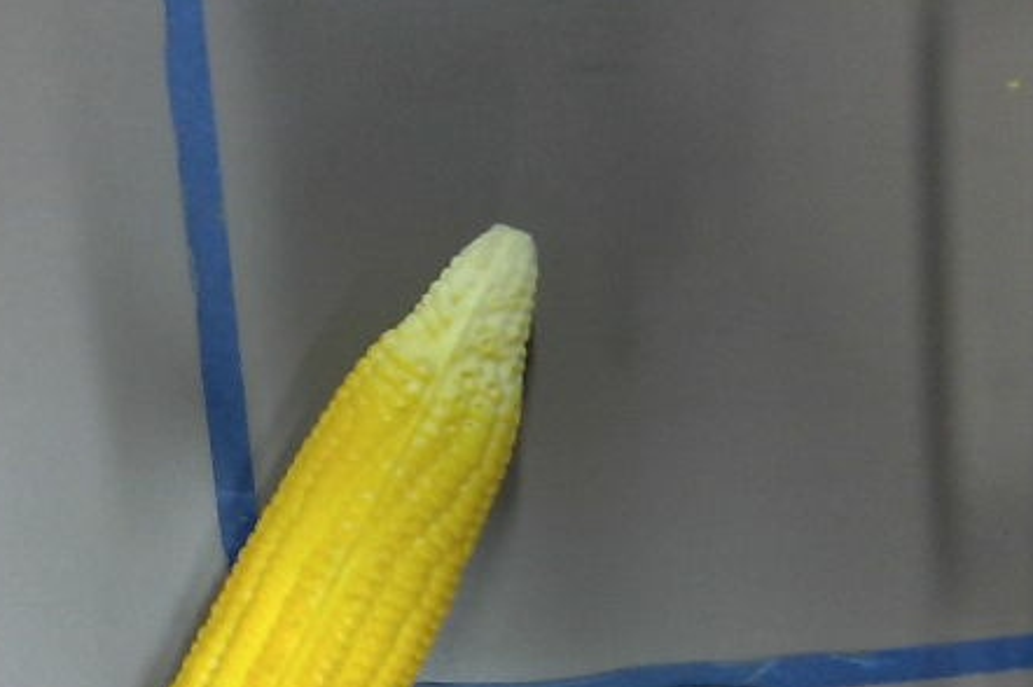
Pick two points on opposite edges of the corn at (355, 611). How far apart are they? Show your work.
Physical span ~ 4.9 cm
Edges: (242, 555), (428, 648)
Span in the image = sqrt((428 - 242)**2 + (648 - 555)**2) = 208 px
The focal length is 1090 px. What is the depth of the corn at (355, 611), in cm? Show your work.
Depth = focal length * physical span / span in the image = 1090 * 4.9 / 208 = 25.7 cm
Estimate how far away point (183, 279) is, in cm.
27.1
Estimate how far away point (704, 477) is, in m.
0.290
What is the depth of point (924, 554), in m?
0.299
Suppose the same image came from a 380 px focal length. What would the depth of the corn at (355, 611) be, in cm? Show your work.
Depth = focal length * physical span / span in the image = 380 * 4.9 / 208 = 9.0 cm
